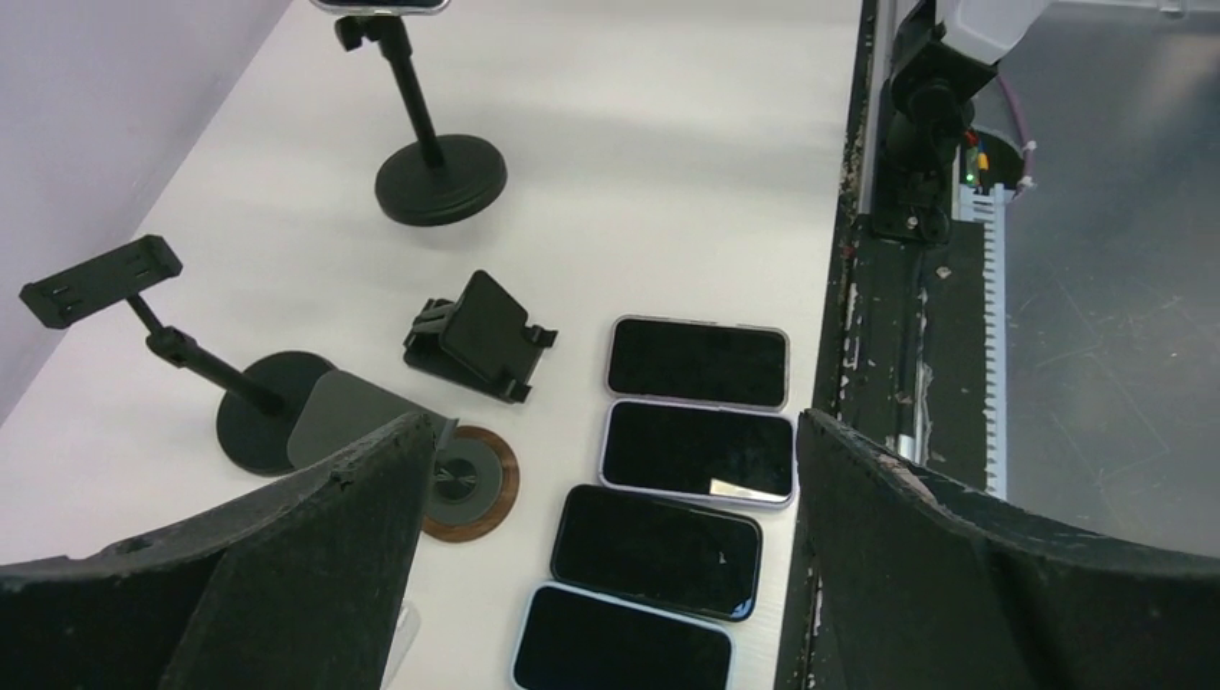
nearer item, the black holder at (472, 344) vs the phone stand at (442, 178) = the black holder
